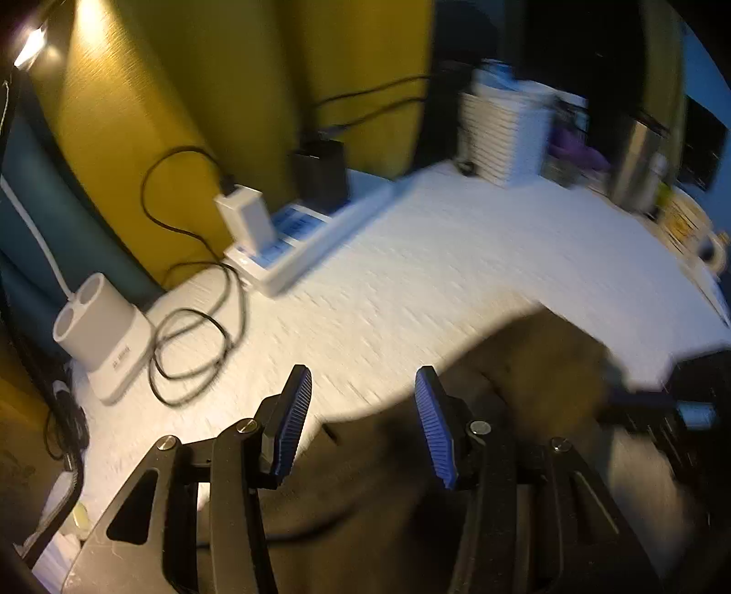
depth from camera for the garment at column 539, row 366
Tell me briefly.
16.0 centimetres, roughly.
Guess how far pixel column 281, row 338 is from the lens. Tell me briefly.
The camera is 21.4 centimetres from pixel column 281, row 338.
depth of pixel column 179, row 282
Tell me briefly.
I'd say 26.9 centimetres.
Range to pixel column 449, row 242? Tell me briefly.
Looks like 25.9 centimetres.
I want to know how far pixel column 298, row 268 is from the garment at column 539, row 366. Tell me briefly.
Looks like 21.1 centimetres.
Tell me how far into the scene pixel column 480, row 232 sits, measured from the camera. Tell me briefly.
Approximately 26.3 centimetres.
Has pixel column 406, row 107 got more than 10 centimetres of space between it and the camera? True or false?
True
